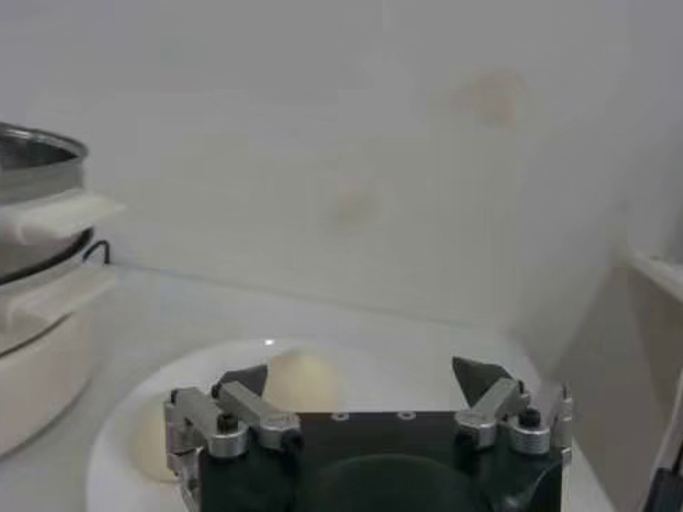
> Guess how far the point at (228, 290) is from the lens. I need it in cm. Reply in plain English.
I'd estimate 68.8 cm.
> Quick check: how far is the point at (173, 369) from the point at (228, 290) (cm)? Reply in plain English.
Close to 22.8 cm.
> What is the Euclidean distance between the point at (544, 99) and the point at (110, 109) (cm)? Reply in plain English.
Straight line: 57.8 cm.
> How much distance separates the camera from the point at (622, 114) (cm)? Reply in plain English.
Estimated at 59.6 cm.
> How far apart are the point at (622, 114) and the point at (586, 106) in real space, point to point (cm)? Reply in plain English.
I'd say 5.0 cm.
